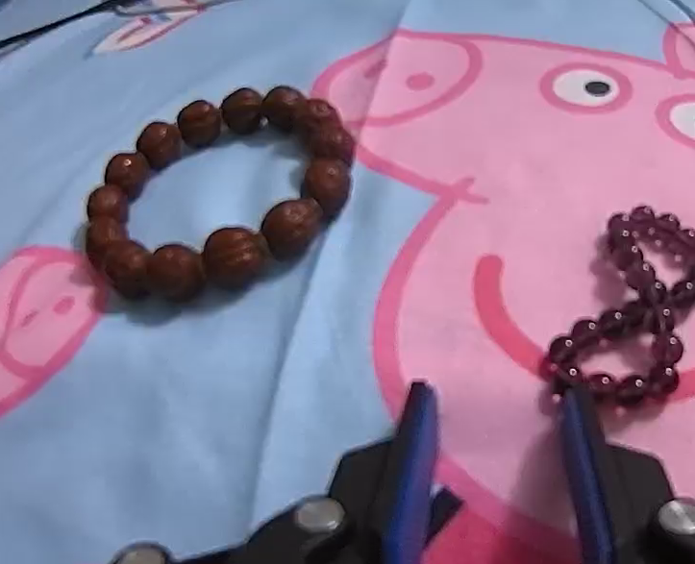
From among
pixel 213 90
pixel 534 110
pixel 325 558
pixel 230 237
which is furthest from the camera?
pixel 213 90

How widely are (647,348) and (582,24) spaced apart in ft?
0.543

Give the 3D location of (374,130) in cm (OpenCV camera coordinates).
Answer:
(0.8, -5.1, 19.7)

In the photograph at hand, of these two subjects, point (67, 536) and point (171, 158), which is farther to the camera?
point (171, 158)

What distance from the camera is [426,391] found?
0.379ft

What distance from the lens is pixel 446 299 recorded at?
0.146 meters

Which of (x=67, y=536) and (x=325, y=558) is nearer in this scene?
(x=325, y=558)

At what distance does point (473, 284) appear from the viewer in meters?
0.148

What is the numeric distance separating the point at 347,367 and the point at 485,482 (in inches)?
1.67

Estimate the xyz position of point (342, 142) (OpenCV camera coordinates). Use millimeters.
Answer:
(-2, -42, 179)

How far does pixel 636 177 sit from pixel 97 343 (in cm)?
16.5

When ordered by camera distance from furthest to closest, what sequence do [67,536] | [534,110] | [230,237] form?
1. [534,110]
2. [230,237]
3. [67,536]

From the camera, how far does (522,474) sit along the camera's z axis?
115 millimetres

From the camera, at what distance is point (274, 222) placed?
0.525ft

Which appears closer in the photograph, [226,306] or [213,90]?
[226,306]

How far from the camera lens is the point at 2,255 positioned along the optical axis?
7.75 inches

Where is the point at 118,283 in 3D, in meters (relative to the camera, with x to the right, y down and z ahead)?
(-0.067, 0.001, 0.163)

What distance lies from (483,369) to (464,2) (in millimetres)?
194

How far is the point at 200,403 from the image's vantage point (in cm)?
14.1

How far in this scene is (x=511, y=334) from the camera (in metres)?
0.136

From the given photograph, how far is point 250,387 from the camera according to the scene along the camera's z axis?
14.1 centimetres

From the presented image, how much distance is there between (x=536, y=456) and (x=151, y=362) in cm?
9.9

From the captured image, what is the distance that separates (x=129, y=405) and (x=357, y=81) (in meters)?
0.144
